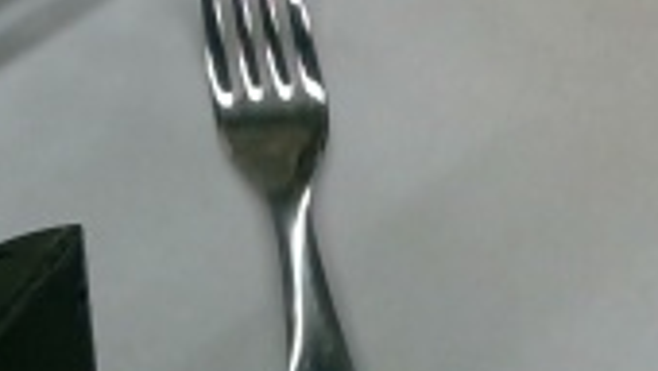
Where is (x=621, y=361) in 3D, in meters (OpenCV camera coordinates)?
(0.058, 0.035, 0.165)

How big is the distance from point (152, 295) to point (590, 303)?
0.088m

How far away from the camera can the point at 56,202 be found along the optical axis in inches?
6.87

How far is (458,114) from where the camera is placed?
7.29 inches

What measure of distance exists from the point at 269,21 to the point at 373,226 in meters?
0.054

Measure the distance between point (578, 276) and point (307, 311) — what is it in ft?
0.184

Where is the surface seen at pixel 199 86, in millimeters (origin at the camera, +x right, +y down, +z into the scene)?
(-28, -22, 186)

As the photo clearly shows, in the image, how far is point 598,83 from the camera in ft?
0.621

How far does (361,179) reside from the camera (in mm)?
179

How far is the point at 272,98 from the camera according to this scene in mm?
184

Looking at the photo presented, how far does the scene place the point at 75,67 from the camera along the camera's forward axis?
18.7 cm

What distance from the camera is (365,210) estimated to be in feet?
0.577

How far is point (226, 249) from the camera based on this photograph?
17.2cm

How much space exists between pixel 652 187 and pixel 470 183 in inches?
1.55
